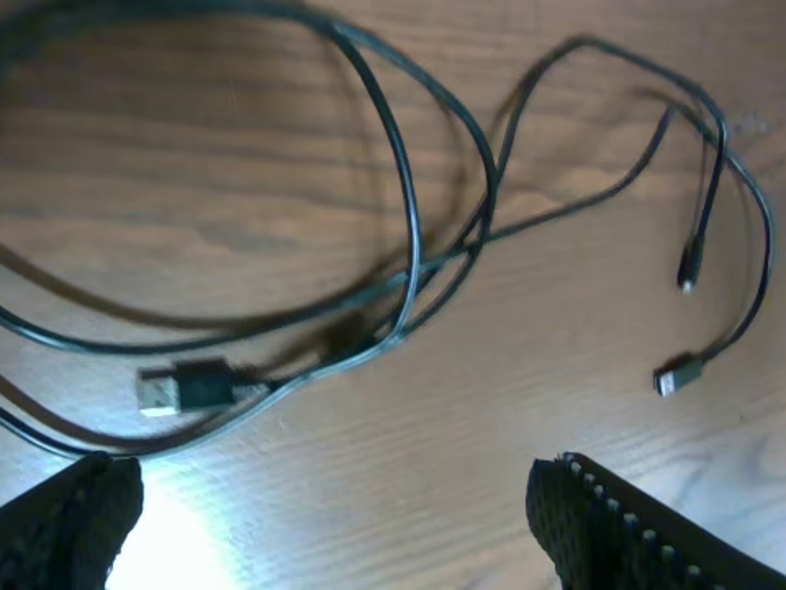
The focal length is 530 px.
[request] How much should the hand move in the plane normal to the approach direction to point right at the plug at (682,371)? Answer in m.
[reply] Right 0.216 m / down 0.116 m.
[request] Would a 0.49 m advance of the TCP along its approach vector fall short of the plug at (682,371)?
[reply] No.
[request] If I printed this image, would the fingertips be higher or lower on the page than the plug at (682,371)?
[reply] Lower.
